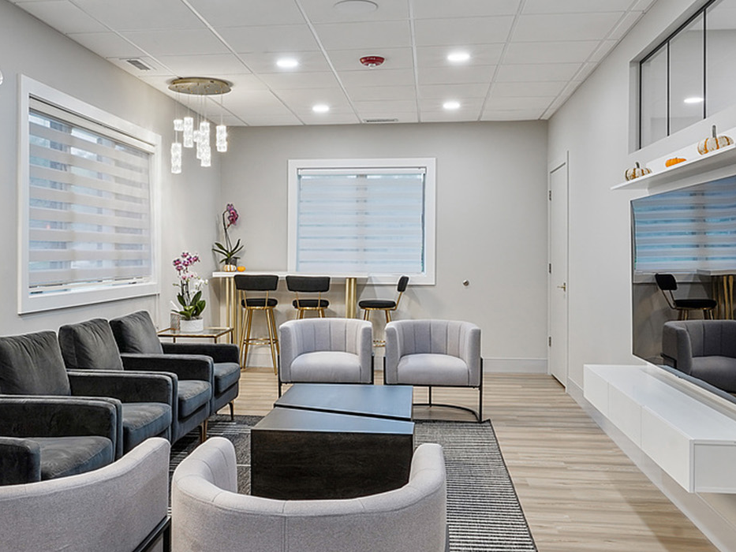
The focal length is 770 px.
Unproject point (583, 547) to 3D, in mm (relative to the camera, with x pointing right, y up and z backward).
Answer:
(860, -1094, -3150)

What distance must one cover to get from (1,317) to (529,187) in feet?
17.3

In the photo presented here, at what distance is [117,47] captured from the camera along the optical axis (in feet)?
15.8

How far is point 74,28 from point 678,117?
11.0ft

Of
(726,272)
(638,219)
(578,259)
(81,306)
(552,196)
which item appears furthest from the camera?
(552,196)

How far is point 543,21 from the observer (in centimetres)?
441

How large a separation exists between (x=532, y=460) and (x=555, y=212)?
10.7 ft

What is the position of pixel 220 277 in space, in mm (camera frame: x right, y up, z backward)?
(-1518, -21, -7785)

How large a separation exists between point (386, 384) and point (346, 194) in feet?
9.89

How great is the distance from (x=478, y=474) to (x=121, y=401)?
6.27 feet

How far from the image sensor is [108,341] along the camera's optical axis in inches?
176

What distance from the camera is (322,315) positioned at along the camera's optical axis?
7747 mm

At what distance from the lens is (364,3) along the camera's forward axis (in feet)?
13.2

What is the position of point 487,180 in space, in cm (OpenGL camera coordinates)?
(118, 95, -774)

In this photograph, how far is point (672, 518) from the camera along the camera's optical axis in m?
3.54

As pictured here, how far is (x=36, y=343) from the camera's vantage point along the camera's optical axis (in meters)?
3.78

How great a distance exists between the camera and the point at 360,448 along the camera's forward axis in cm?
308

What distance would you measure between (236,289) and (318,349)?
218 cm

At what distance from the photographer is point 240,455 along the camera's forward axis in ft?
14.3

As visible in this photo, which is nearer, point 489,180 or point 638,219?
point 638,219

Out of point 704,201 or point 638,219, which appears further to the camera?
point 638,219

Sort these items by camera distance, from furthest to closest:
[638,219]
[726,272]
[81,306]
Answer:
[81,306] > [638,219] > [726,272]

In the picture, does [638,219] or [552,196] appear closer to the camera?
[638,219]
